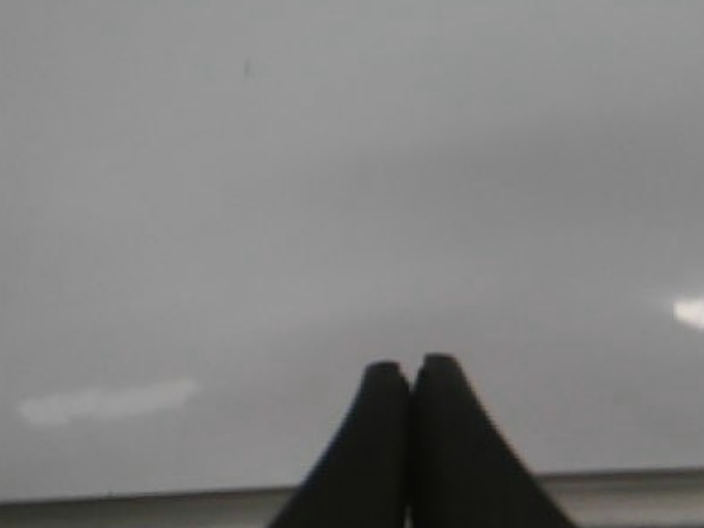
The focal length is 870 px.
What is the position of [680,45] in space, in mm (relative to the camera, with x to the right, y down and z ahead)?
(100, -67, 256)

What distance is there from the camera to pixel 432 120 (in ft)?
0.929

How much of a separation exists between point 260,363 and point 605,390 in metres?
0.115

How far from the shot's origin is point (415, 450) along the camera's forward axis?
92 mm

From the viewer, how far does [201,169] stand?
1.022 ft

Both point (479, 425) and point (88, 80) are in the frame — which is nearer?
point (479, 425)

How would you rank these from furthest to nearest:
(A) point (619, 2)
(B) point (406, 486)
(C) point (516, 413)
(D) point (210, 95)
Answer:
(D) point (210, 95) > (C) point (516, 413) > (A) point (619, 2) > (B) point (406, 486)

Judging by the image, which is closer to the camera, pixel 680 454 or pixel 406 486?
pixel 406 486

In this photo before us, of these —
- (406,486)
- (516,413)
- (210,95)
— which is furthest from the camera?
(210,95)

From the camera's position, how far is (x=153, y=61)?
31.8cm

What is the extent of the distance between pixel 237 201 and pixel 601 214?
125mm

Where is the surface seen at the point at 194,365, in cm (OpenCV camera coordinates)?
(-5.4, 3.5, 31.2)

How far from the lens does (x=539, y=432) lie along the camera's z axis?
28.1 centimetres

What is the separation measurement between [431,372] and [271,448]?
7.98 inches

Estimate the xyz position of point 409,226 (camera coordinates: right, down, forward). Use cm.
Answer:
(1.9, -1.2, 28.9)

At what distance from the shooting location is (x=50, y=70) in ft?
1.090

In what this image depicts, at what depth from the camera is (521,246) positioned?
0.278 m

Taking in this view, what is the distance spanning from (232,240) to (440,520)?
236 mm

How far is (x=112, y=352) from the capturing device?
32.3 centimetres

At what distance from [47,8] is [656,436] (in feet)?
0.868

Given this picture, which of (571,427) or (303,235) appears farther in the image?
(303,235)

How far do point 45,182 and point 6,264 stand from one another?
0.111 feet

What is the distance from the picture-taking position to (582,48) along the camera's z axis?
0.265 m
